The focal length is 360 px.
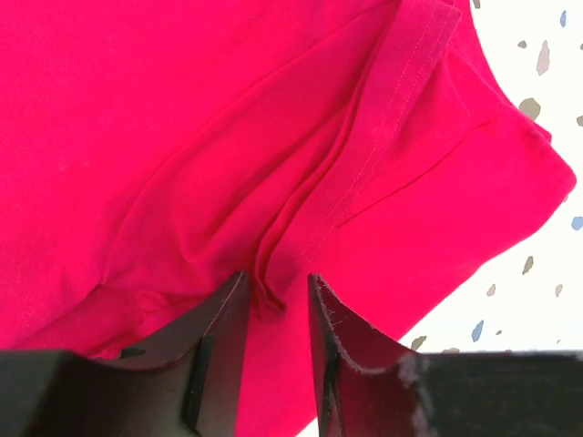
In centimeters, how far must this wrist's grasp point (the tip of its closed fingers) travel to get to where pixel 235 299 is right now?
3.7

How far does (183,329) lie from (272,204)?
0.078 metres

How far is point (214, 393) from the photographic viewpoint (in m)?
0.080

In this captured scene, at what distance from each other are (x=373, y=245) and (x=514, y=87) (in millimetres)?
143

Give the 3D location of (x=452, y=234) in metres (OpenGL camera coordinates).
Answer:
(0.093, -0.008, -0.212)

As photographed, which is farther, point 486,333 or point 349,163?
point 486,333

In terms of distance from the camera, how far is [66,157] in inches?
5.18

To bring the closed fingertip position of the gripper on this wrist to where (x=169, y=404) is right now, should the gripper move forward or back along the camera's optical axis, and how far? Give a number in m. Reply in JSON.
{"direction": "back", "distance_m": 0.095}

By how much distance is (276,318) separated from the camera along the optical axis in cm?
17.1

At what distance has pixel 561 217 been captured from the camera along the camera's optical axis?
26.1 cm

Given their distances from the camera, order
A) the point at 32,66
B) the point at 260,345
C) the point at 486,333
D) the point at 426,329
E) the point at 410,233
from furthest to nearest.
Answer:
the point at 486,333
the point at 426,329
the point at 410,233
the point at 260,345
the point at 32,66

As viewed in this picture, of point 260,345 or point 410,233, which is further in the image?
point 410,233

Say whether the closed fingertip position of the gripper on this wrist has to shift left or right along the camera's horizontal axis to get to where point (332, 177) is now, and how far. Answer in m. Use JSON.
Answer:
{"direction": "right", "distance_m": 0.024}

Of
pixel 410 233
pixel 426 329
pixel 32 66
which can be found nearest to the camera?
pixel 32 66

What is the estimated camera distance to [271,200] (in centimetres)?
15.5

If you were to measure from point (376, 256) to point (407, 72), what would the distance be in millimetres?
94

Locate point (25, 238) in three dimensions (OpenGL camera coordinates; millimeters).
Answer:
(-102, -7, -131)

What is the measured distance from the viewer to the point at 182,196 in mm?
146

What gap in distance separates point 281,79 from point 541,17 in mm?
192

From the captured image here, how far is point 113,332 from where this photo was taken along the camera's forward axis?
148mm

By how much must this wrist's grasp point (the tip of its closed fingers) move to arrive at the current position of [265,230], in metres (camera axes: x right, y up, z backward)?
(-0.006, 0.020, -0.009)

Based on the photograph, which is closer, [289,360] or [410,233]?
[289,360]

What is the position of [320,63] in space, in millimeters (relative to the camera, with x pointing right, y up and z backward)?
(10, 71, -158)

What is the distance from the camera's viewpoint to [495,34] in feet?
0.701

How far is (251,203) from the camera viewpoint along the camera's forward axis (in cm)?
15.2

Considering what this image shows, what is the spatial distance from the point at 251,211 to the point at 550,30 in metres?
0.237

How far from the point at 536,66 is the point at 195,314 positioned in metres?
0.262
